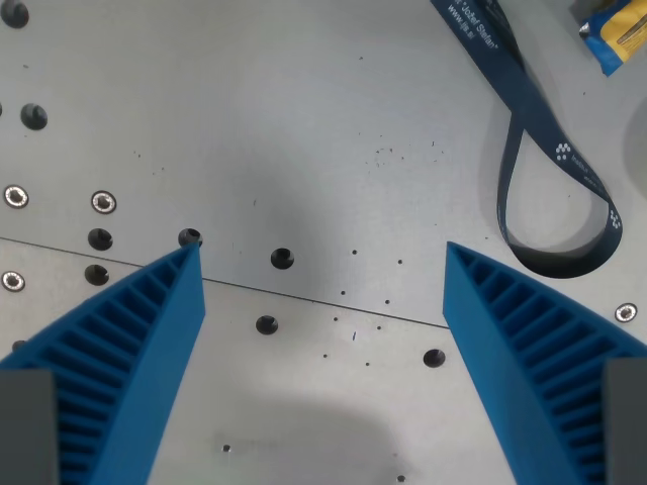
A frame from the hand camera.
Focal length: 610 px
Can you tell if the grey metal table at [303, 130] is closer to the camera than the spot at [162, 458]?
Yep.

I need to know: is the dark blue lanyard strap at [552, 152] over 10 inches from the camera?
Yep.

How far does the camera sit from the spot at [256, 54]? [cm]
40.5 centimetres.

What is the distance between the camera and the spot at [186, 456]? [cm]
55.0 centimetres.

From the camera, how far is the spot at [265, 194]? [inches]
17.6 inches.

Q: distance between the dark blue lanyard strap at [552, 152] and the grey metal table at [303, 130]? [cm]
17.2 centimetres.

